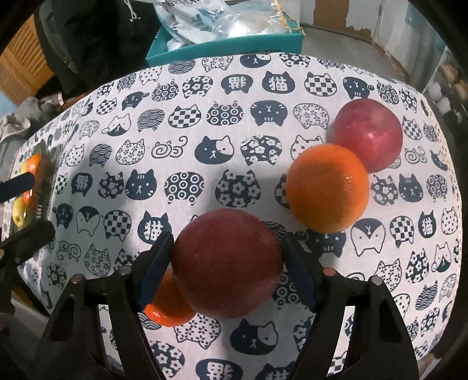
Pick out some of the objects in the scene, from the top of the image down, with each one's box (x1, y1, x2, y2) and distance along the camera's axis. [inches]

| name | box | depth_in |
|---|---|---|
| teal box | [146, 14, 303, 66] | 11.3 |
| orange fruit | [285, 144, 369, 234] | 4.0 |
| orange fruit | [144, 269, 196, 327] | 3.8 |

